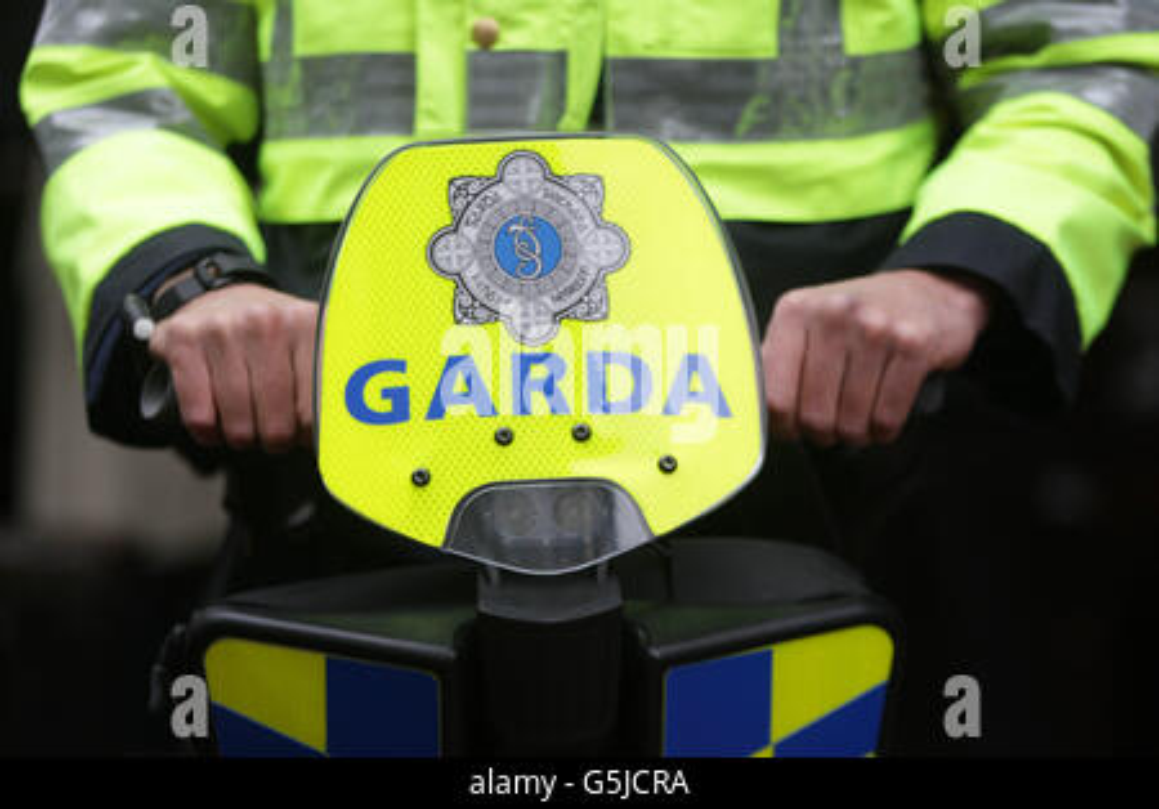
> Estimate the true distance between the yellow garda sign seen at <534, 333> and the garda crest badge seen at <529, 248>.
46 millimeters
> Is the distance from the camera to the garda crest badge seen at <529, 248> greater than the distance to point <106, 45>? Reply YES or NO.
NO
> Give the 3D distance separating point <106, 45> and point <1090, 3>.
663 millimeters
> Camera distance of point <1090, 3>?
1364 millimeters
> Tell me the distance between the camera and the yellow garda sign seen at <534, 333>.
1130 millimeters
> Estimate, in the real 3D scene, the distance from point <549, 663> to point <933, 328>.
299 millimeters
> Estimate the camera's range to point <933, 328>.
1222 millimeters
